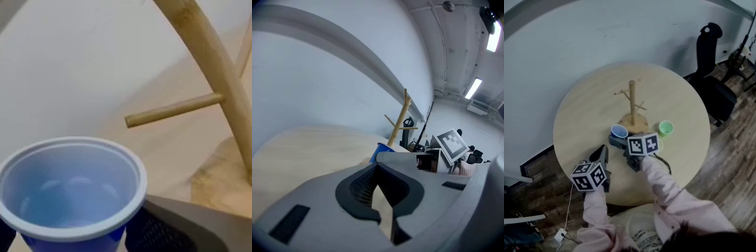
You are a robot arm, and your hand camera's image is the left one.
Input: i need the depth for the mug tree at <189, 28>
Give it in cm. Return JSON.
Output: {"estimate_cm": 9.9}
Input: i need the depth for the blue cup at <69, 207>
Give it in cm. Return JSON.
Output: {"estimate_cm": 10.3}
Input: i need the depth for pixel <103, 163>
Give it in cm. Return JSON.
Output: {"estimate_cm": 9.8}
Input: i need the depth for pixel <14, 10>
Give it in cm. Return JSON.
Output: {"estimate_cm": 52.8}
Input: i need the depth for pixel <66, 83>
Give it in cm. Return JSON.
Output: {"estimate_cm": 68.7}
